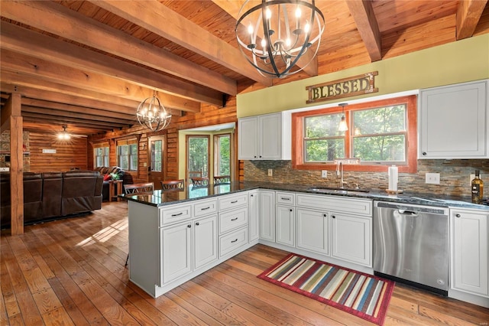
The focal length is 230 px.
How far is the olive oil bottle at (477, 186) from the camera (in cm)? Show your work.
Endpoints: (477, 169), (477, 203)
Actual span ~ 32.9 cm
Span in pixels = 203 - 169 = 34 px
Depth = focal length * actual span / span in pixels = 230 * 32.9 / 34 = 222.6 cm
